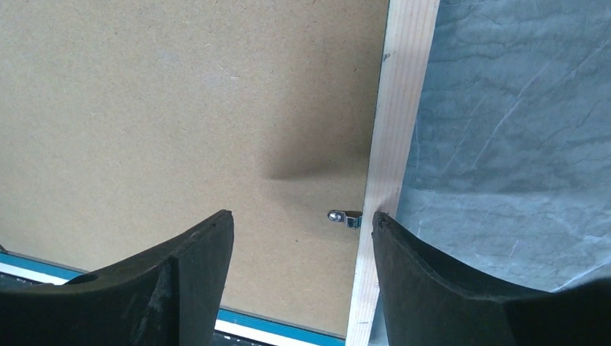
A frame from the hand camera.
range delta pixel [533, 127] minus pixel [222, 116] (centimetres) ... -3.0
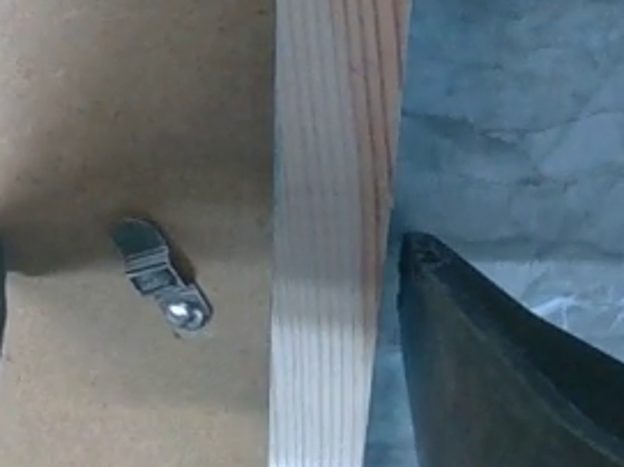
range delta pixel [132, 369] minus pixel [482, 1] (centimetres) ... 4.4
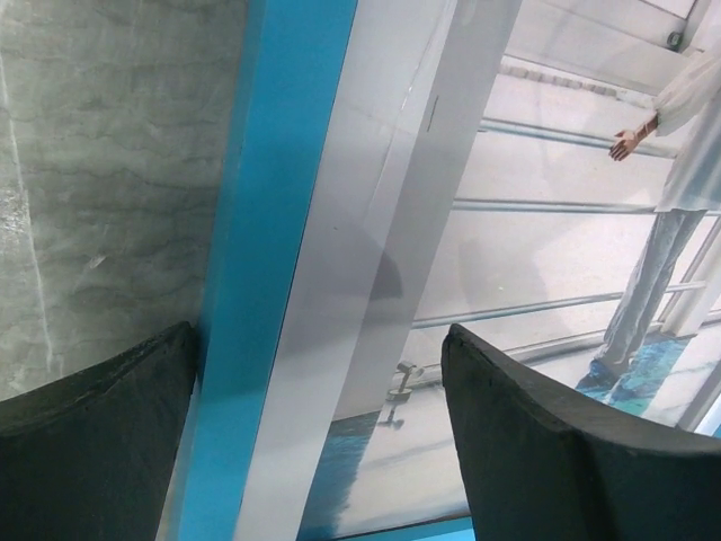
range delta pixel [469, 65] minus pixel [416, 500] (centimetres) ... -8.6
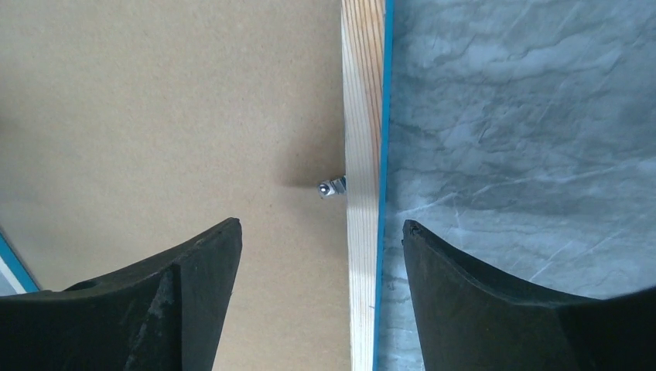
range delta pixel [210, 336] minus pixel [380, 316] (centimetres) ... -10.1
